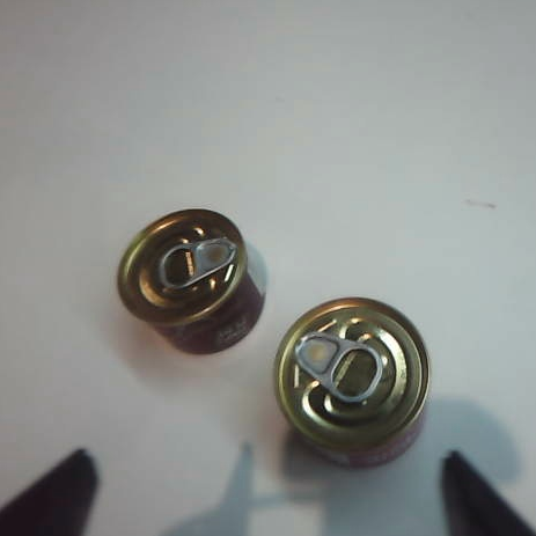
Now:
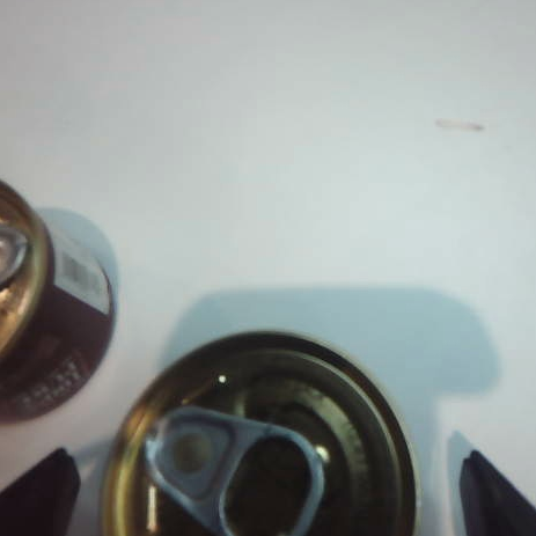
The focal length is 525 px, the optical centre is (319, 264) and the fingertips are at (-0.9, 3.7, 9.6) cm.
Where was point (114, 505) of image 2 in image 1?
[278, 373]
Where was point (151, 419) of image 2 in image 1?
[297, 336]
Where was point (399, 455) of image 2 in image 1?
[422, 362]
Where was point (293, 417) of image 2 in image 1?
[369, 341]
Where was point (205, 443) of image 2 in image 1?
[325, 349]
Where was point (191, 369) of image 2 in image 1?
[319, 315]
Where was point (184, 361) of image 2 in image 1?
[316, 309]
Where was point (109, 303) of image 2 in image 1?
[263, 292]
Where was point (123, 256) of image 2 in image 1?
[272, 266]
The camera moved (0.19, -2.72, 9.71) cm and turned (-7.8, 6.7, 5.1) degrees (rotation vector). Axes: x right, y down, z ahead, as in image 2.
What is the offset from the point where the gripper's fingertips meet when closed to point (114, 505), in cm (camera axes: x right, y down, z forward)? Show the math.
In image 1: (278, 373)
Lens distortion: small
With the camera's turn undone = (278, 373) rotated by (7.8, -6.7, -5.1) degrees = (223, 307)
Parallax in y = 307 - 505 = -198 px
Pixels from centre = 307 - 264 = 43 px
Depth = (focal length × move down - pixels from centre × move ahead) / parallax = (525 × (-2.72) - 43 × 9.71) / (-198) = (-1428 - 417.53) / (-198) = -1845.53 / (-198) = 9.3 cm
Right of the camera = (x - centre x) × depth / focal length = (114 - 319) × 9.3 / 525 = -3.6 cm
Down from the camera = (y - centre y) × depth / focal length = (505 - 264) × 9.3 / 525 = 4.3 cm
From the fingertips = (right, down, depth) - fingertips = (-3.6, 4.3, 9.3) - (-0.9, 3.7, 9.6) = (-2.7, 0.6, -0.3) cm
Would the fingertips close on that exact spot? maybe
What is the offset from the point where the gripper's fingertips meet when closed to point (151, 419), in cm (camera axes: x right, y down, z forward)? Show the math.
In image 1: (297, 336)
Lens distortion: small
With the camera's turn undone = (297, 336) rotated by (7.8, -6.7, -5.1) degrees = (239, 269)
Parallax in y = 269 - 419 = -150 px
Pixels from centre = 269 - 264 = 5 px
Depth = (focal length × move down - pixels from centre × move ahead) / parallax = (525 × (-2.72) - 5 × 9.71) / (-150) = (-1428 - 48.55) / (-150) = -1476.55 / (-150) = 9.8 cm
Right of the camera = (x - centre x) × depth / focal length = (151 - 319) × 9.8 / 525 = -3.1 cm
Down from the camera = (y - centre y) × depth / focal length = (419 - 264) × 9.8 / 525 = 2.9 cm
From the fingertips = (right, down, depth) - fingertips = (-3.1, 2.9, 9.8) - (-0.9, 3.7, 9.6) = (-2.2, -0.8, 0.2) cm
Would the fingertips close on that exact spot? maybe
